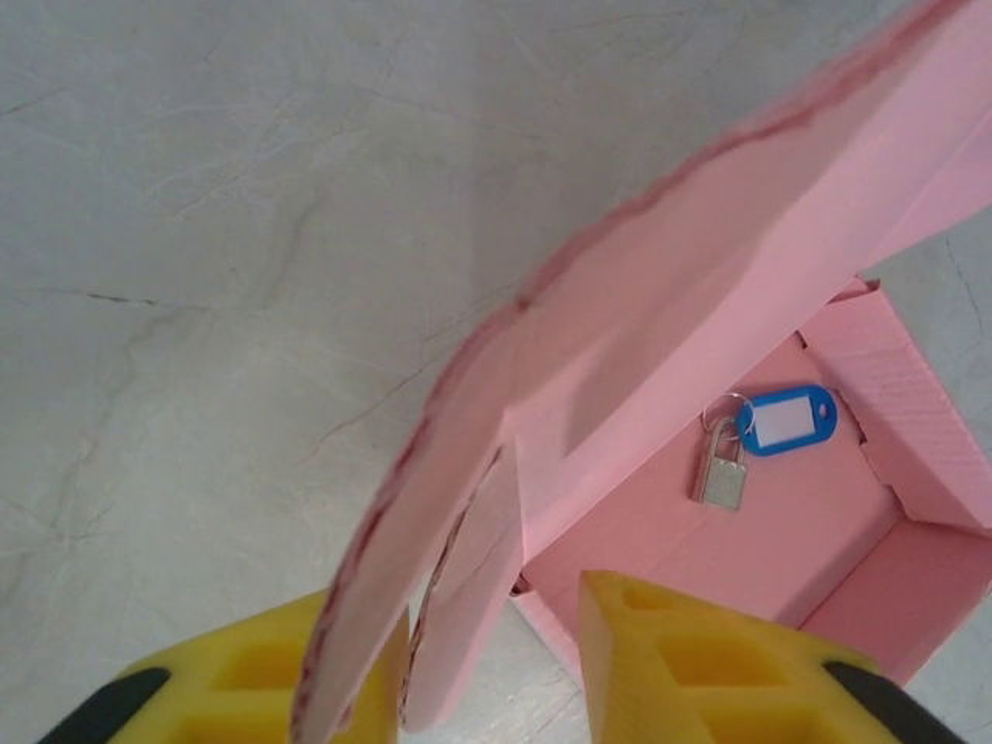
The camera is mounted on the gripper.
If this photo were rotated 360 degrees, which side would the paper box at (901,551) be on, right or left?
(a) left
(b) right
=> b
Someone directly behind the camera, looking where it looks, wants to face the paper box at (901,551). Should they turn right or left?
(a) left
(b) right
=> b
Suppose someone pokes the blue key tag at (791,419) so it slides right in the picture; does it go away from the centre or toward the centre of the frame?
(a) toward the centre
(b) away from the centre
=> b
